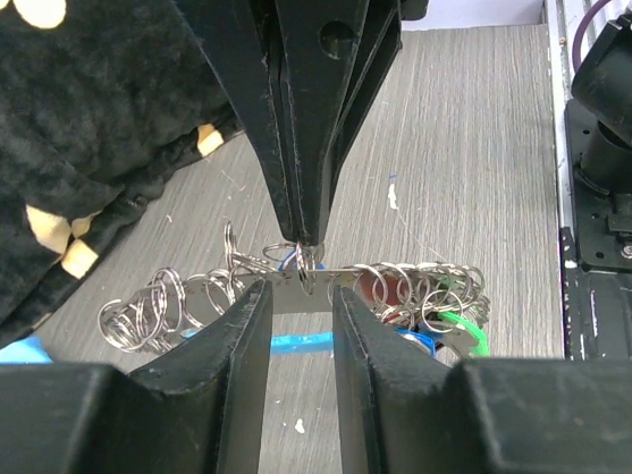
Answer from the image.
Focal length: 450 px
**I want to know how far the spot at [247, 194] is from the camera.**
0.496 meters

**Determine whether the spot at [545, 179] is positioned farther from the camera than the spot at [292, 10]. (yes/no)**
Yes

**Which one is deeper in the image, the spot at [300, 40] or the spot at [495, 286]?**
The spot at [495, 286]

